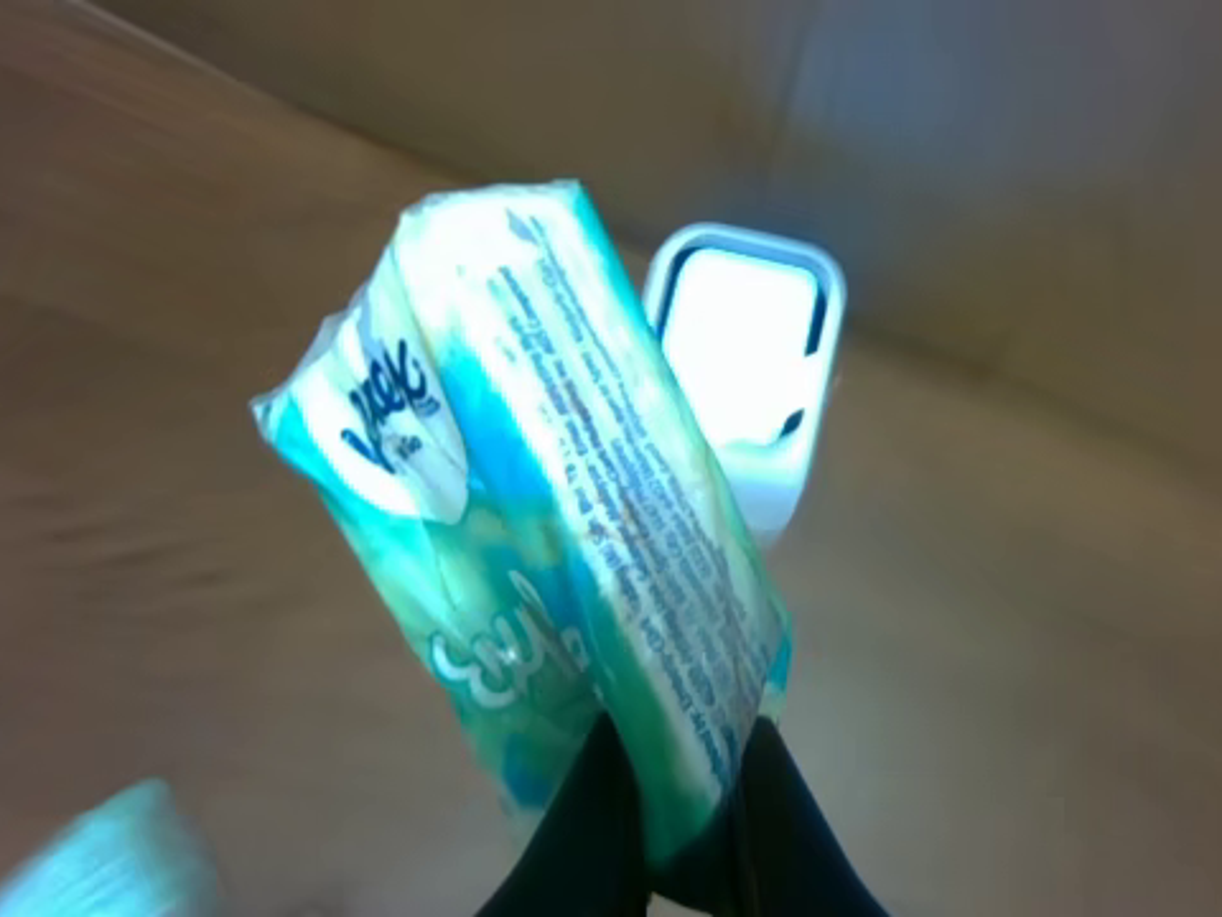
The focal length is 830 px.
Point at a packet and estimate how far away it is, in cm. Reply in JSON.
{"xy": [482, 421], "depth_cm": 7.9}
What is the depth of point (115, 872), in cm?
30.7
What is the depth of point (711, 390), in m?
0.36
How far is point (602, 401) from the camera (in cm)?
8.4
